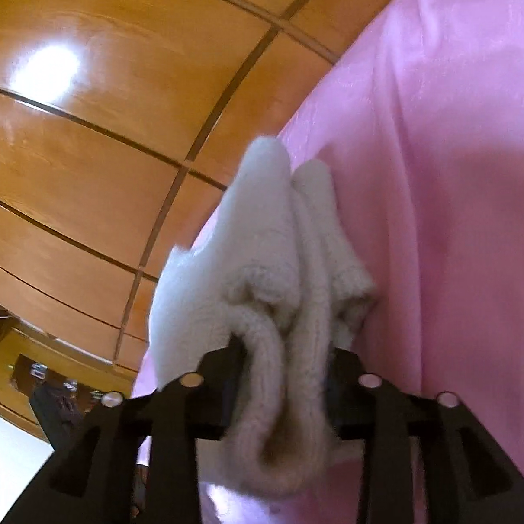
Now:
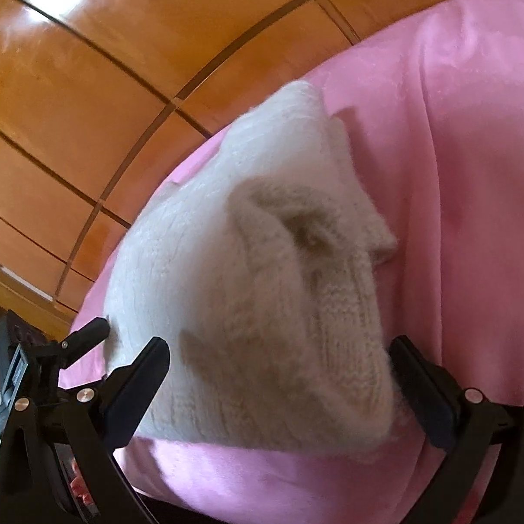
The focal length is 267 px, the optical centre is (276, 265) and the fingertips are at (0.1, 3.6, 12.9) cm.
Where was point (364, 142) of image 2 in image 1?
[347, 177]
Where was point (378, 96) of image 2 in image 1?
[360, 119]
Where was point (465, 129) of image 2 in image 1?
[443, 133]
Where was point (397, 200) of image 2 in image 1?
[378, 236]
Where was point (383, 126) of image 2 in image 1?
[364, 153]
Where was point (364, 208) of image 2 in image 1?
[339, 255]
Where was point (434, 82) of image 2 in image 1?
[407, 87]
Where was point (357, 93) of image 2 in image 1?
[342, 121]
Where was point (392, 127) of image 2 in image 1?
[372, 153]
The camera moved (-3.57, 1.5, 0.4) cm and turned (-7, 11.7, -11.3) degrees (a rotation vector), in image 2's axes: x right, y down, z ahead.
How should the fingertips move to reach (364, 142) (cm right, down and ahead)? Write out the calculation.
Match in image 1: (347, 177)
Lens distortion: too large to triangulate
Estimated depth ≈ 17.9 cm
Right of the camera ≈ 6.7 cm
Down from the camera ≈ -9.4 cm
Offset = (right, down, depth) - fingertips = (6.7, -9.4, 17.9) - (0.1, 3.6, 12.9) = (6.6, -13.0, 5.0) cm
Between the fingers? no
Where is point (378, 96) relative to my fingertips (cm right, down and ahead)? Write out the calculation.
Match in image 1: (360, 119)
Lens distortion: too large to triangulate
Estimated depth ≈ 20.0 cm
Right of the camera ≈ 9.7 cm
Down from the camera ≈ -16.0 cm
Offset = (right, down, depth) - fingertips = (9.7, -16.0, 20.0) - (0.1, 3.6, 12.9) = (9.6, -19.6, 7.1) cm
Between the fingers? no
